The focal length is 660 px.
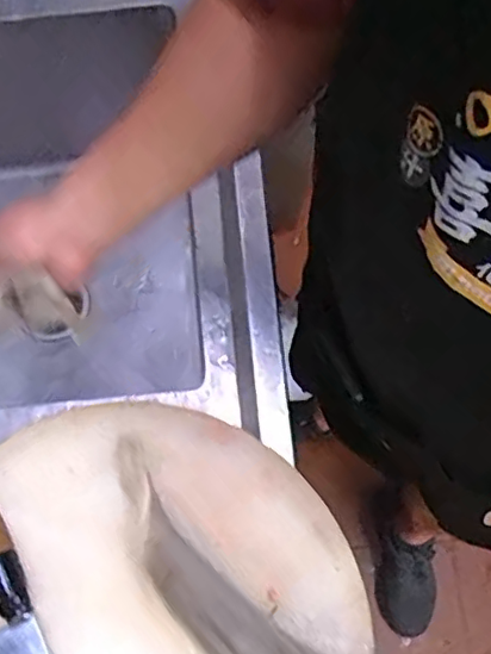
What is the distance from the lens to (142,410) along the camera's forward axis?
1.828ft

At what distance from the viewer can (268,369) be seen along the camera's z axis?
61.7 cm

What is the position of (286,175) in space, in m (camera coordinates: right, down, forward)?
(0.040, -0.147, 0.673)

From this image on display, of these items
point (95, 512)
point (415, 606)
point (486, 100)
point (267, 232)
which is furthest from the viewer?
point (415, 606)

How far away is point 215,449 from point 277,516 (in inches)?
2.99

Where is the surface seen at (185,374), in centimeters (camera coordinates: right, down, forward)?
(-8.5, 6.8, 92.3)

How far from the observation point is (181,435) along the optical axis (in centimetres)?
55.0

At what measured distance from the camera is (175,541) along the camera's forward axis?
0.52m

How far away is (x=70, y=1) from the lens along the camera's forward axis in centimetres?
79.0

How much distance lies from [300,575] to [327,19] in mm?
398

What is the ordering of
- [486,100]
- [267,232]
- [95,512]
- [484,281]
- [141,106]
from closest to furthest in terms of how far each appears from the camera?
[486,100]
[484,281]
[141,106]
[95,512]
[267,232]

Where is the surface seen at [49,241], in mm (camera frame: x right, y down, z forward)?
(-156, -67, 529)

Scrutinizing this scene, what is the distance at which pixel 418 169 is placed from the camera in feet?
1.00

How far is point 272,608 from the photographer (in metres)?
0.51

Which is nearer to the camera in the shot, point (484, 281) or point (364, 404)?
point (484, 281)

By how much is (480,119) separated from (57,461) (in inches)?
16.95

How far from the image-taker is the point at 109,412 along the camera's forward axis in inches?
21.97

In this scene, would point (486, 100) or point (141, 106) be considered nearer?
point (486, 100)

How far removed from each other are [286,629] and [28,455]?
25.9 centimetres

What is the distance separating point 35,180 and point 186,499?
70.2 centimetres

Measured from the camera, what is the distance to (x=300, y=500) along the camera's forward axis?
54.9cm

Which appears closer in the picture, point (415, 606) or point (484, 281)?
point (484, 281)

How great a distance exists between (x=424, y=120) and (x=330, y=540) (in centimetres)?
36.1
